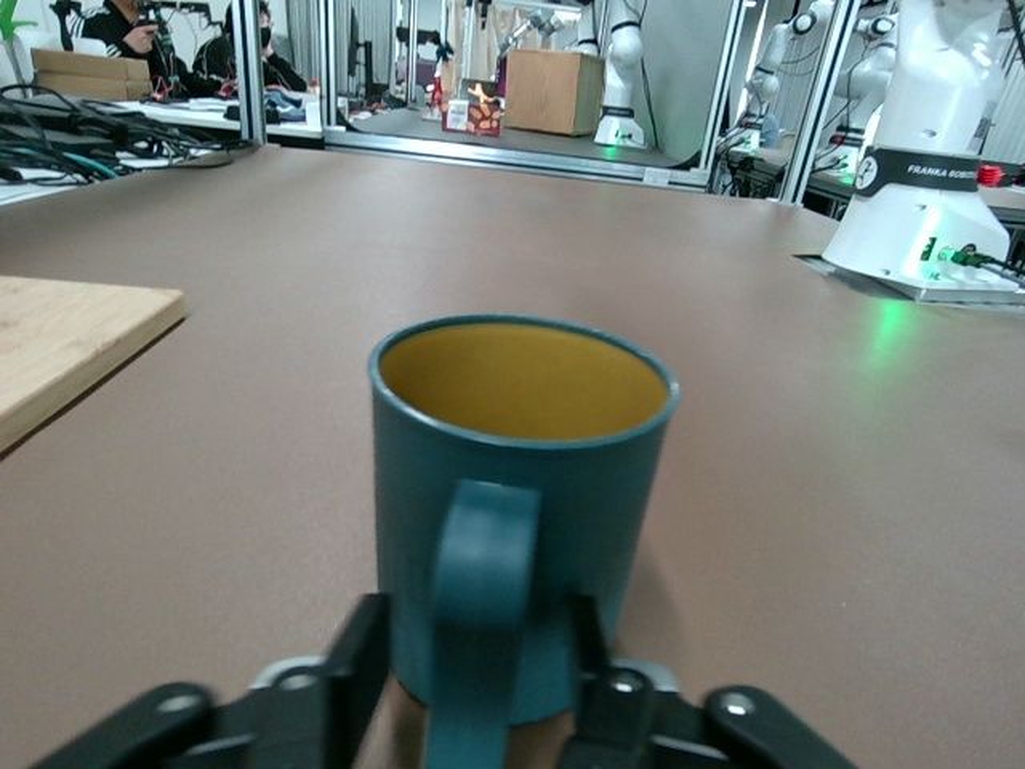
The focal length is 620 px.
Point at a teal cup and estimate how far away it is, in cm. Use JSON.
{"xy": [521, 425], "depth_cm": 20.5}
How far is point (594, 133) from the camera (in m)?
2.586
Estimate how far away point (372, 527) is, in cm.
24.2
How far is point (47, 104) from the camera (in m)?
0.933
